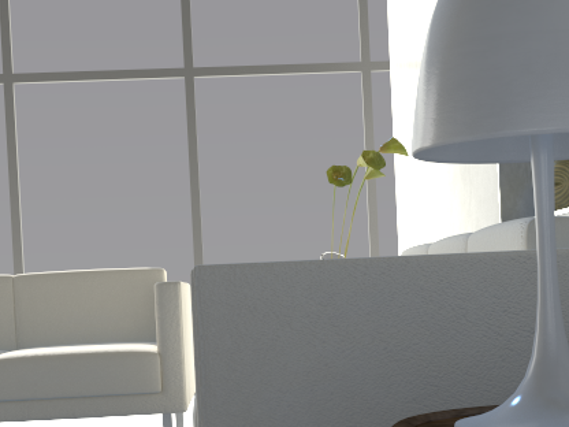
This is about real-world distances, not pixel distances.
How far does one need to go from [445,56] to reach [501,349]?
2.28ft

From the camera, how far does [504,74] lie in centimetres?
147

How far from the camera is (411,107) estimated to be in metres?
5.06

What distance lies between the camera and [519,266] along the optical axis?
2.07 meters

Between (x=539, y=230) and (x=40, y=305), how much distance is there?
3283 mm

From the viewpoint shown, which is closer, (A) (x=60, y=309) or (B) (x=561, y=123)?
(B) (x=561, y=123)

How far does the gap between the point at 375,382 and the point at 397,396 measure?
0.04 meters

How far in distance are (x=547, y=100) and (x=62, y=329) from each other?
3.42 metres

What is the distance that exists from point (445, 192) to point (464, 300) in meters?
2.28

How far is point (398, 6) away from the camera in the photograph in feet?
17.4

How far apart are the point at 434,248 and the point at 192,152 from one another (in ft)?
11.9

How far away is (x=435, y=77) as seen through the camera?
155 cm

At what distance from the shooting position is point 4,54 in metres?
6.63

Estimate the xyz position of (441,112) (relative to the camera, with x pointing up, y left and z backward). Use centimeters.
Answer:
(12, -20, -153)

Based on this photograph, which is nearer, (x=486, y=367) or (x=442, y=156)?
(x=442, y=156)

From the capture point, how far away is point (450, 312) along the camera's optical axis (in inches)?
81.1

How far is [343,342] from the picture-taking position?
6.72ft

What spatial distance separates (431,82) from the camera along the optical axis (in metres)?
1.56

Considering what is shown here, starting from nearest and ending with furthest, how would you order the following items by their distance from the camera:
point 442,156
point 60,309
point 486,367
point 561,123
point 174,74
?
1. point 561,123
2. point 442,156
3. point 486,367
4. point 60,309
5. point 174,74

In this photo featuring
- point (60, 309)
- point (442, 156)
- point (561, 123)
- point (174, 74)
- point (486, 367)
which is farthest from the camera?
point (174, 74)

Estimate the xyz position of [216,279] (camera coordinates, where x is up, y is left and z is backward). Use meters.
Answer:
(-0.11, 0.11, -2.05)

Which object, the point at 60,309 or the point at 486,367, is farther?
the point at 60,309

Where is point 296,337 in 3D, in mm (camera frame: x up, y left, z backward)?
(-210, -20, -2046)
